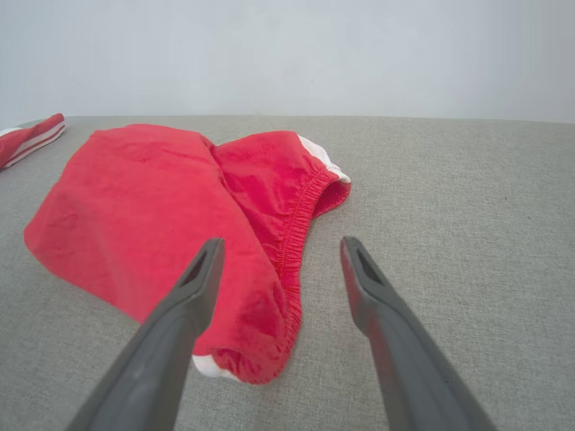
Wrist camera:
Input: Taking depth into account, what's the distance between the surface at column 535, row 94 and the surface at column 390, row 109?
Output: roughly 22.2 centimetres
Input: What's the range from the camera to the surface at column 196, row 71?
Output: roughly 56.3 centimetres
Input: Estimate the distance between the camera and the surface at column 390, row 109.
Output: roughly 52.0 centimetres
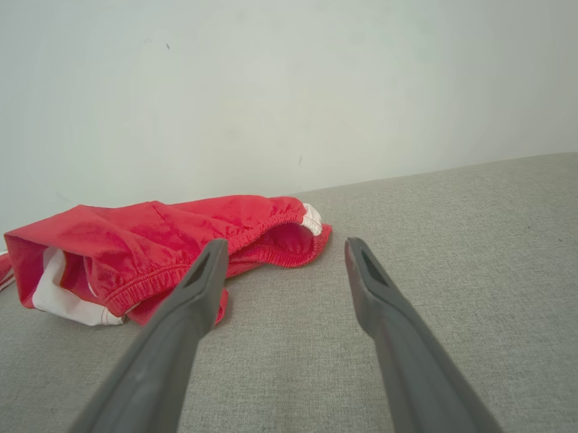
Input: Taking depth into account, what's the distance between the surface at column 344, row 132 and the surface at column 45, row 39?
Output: roughly 55.8 centimetres
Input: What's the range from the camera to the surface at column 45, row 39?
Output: roughly 50.8 centimetres
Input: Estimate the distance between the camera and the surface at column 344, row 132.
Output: roughly 52.4 centimetres
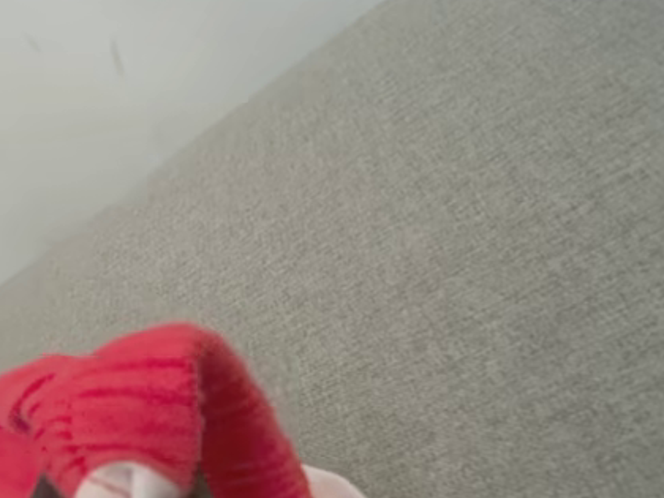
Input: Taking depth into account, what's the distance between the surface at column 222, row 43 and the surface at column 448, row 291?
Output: roughly 31.0 centimetres
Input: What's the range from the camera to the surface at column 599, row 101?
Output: roughly 18.8 centimetres
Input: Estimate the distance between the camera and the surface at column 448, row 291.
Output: roughly 17.1 centimetres
